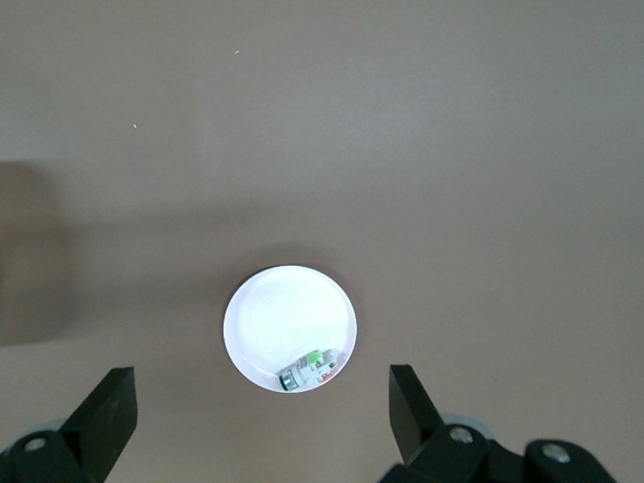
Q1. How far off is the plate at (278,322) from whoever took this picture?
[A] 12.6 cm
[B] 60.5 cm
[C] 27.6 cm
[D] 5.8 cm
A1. [B]

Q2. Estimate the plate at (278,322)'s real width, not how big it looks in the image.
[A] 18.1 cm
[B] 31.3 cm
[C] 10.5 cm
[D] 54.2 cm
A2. [A]

